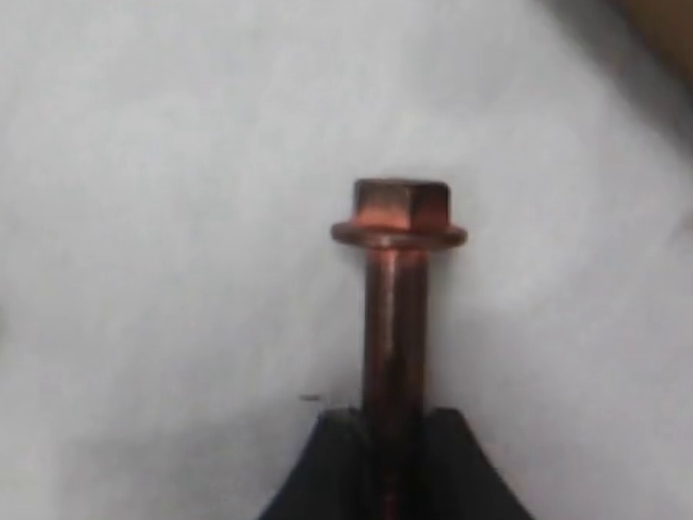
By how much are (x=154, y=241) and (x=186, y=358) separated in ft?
0.06

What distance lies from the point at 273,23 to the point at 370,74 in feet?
0.05

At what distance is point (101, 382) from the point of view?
11.7 centimetres

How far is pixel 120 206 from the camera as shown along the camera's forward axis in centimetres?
11.4

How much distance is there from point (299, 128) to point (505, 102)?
0.104ft

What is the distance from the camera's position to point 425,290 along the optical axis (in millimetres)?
110

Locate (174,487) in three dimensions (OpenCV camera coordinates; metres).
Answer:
(-0.027, 0.036, 0.121)

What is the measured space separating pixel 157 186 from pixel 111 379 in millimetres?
30

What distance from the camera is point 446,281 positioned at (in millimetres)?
118

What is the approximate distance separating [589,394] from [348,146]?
0.06 metres

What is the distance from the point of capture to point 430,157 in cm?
11.5

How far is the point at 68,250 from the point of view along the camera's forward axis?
0.375 feet

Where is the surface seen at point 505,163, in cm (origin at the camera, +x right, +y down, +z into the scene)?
(2.5, -1.5, 11.6)

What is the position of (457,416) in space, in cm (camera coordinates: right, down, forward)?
(1.6, 2.3, 11.0)

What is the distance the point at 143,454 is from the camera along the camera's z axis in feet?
0.39

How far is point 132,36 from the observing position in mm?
110

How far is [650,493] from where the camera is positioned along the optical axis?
126 mm
